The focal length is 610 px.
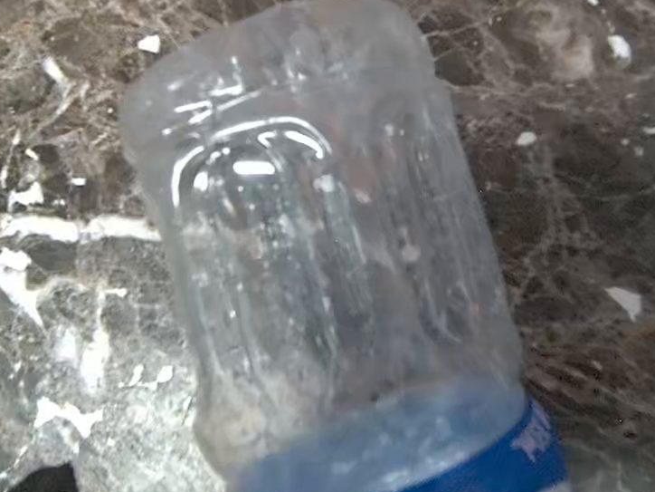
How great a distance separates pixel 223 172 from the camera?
103 mm

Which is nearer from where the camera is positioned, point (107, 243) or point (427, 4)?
point (427, 4)

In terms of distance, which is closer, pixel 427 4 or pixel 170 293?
pixel 427 4

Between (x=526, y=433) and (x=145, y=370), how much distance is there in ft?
0.34

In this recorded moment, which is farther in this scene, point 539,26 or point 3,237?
point 3,237

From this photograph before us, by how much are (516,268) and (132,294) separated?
9.9cm

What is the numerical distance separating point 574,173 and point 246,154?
0.08m

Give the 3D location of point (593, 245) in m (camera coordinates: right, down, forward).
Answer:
(0.062, -0.001, 0.138)

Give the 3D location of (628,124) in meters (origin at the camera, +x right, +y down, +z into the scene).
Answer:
(0.070, -0.026, 0.134)

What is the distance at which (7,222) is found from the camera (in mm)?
175

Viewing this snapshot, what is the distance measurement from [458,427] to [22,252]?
0.430ft

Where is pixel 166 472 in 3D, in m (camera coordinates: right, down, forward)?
(-0.040, 0.053, 0.169)

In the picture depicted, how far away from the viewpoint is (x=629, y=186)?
135 millimetres

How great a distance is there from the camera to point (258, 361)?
0.10 meters

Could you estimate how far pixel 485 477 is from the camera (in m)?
0.10

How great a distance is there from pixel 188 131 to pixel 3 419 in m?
0.12

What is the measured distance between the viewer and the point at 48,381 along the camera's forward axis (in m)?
0.17

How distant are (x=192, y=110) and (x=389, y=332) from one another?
1.87 inches

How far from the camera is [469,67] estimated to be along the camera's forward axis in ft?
0.46

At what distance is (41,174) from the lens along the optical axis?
0.17 meters

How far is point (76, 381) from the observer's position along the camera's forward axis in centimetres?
17.3
